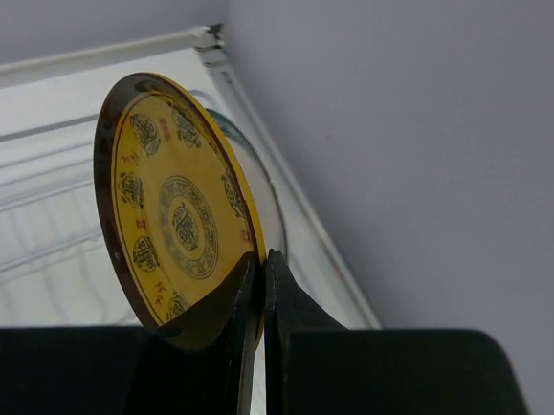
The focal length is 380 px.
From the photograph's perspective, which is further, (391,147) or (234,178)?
(391,147)

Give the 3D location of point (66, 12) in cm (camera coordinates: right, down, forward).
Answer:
(-24.9, -23.0, 44.3)

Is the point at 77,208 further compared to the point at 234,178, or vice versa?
the point at 77,208

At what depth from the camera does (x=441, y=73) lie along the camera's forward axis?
335mm

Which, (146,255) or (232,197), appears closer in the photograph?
(232,197)

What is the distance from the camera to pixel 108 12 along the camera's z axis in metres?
0.47

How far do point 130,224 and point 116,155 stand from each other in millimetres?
40

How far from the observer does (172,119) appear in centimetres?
17.8

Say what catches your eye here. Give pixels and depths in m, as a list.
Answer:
- amber-yellow plate (174, 227): 0.203 m

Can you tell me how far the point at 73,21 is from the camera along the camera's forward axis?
1.498 feet

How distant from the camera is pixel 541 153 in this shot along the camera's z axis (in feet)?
0.97

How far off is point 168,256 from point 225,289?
11.7 cm

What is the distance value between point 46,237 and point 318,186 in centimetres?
34.5

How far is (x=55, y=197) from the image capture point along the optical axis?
422 millimetres

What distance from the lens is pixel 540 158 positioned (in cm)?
29.6

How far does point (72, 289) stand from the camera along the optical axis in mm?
396

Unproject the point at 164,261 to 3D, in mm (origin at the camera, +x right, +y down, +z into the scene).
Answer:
(-64, 31, 213)

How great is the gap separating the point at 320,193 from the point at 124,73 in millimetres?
316
